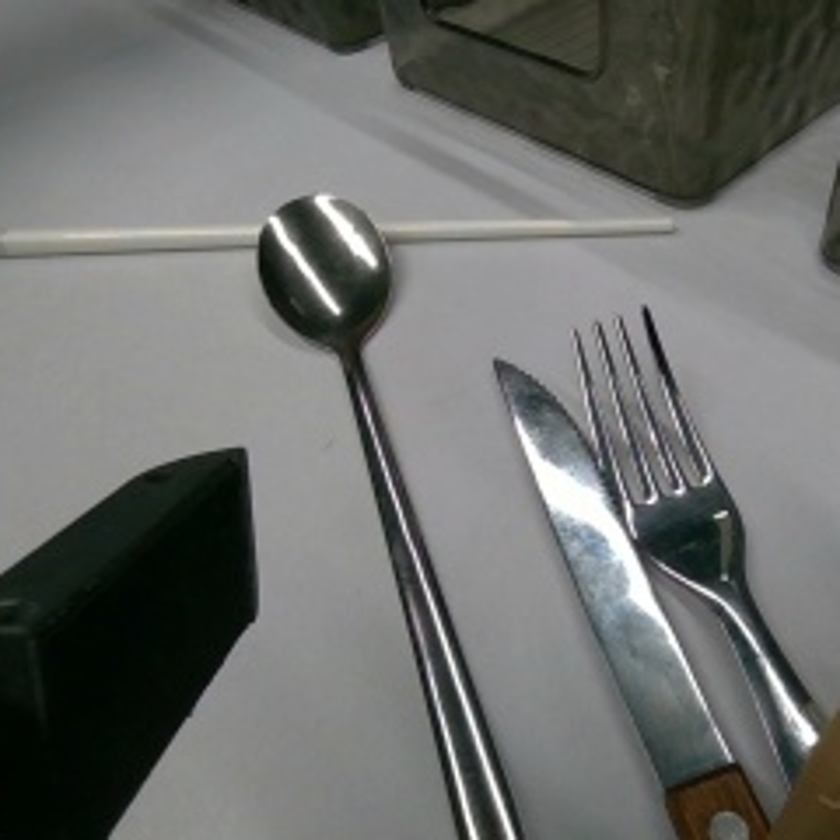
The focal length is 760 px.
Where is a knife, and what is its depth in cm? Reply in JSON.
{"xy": [712, 806], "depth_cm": 11.7}
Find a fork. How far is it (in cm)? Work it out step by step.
Pixel: (677, 505)
Endpoints: (664, 567), (744, 531)
Size in pixels = √((744 - 664)² + (567 - 531)²) = 88 px
True size ≈ 1.8 cm
Distance = focal length × true size / size in pixels = 760 × 1.8 / 88 = 15.5 cm
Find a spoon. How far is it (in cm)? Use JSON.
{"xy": [320, 246], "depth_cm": 21.1}
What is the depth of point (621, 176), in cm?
24.1
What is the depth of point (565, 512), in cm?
16.0
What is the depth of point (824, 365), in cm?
18.4
